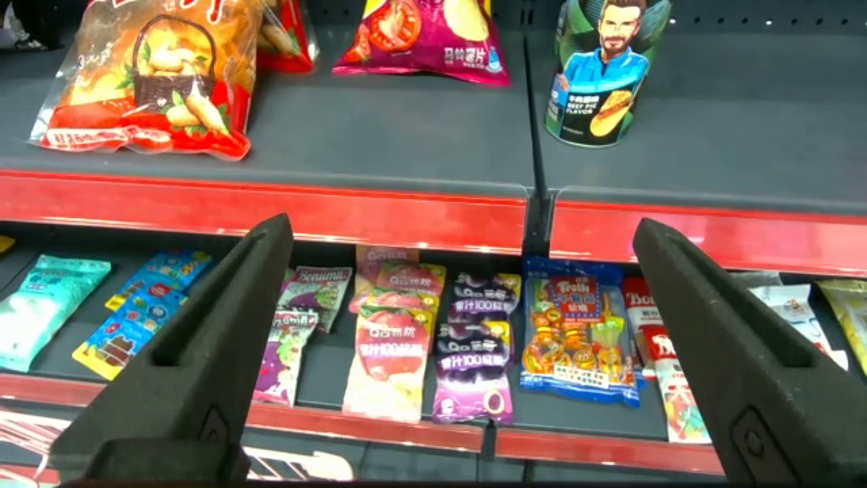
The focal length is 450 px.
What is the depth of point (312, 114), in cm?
38.8
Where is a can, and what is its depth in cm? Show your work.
Location: (610, 29)
Opposite edges: (557, 64), (644, 75)
Apparent span = √((644 − 557)² + (75 − 64)²) = 88 px
Physical span ≈ 5.9 cm
Distance from the camera = focal length × physical span / apparent span = 450 × 5.9 / 88 = 30.2 cm
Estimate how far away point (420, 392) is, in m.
0.642
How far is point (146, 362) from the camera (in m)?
0.078
